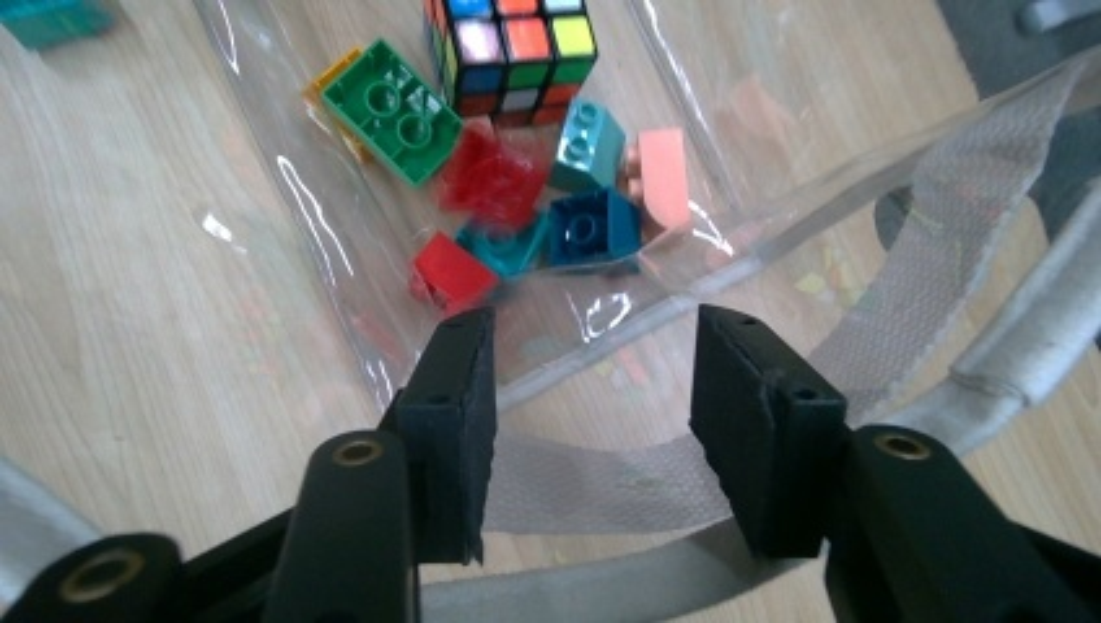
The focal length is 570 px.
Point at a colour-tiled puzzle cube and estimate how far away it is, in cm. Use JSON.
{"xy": [510, 50], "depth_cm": 20.8}
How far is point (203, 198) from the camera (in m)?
0.232
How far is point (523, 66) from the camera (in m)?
0.212
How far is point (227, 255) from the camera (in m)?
0.232
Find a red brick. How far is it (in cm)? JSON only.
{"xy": [455, 276], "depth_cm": 22.0}
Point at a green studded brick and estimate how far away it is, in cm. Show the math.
Location: (390, 112)
Edges: (347, 64), (445, 162)
Size in the image = √((445 - 347)² + (162 - 64)²) = 139 px
Physical size ≈ 4.9 cm
Depth = focal length · physical size / size in the image = 570 · 4.9 / 139 = 20.1 cm
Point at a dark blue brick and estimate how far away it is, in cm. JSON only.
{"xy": [590, 232], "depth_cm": 24.5}
